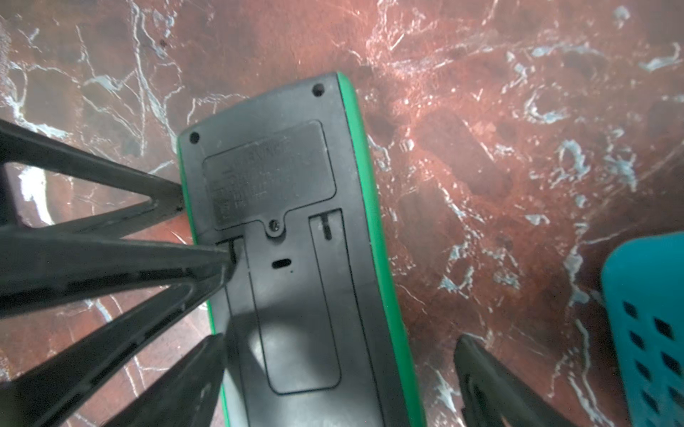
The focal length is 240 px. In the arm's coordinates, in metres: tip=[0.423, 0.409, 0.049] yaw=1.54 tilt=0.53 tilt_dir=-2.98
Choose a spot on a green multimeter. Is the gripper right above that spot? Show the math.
Green multimeter: at (296, 221)
Going straight down, the gripper lands at: (337, 347)
Gap right in the picture ≈ -0.016 m
Gap up in the picture ≈ 0.047 m
Picture right, in the arm's axes = (cos(yaw), sin(yaw)) = (cos(1.54), sin(1.54)) = (0.031, 1.000)
Picture up, in the arm's axes = (-sin(yaw), cos(yaw)) = (-1.000, 0.031)
Move = gap right * picture right + gap up * picture up = -0.016 * (0.031, 1.000) + 0.047 * (-1.000, 0.031) = (-0.047, -0.015) m
Goal = tip + move = (0.423, 0.409) + (-0.047, -0.015) = (0.376, 0.394) m
Length of the move = sqrt((-0.047)^2 + (-0.015)^2) = 0.049 m
Lined up (within 0.02 m)? 0.049 >= 0.02, so no
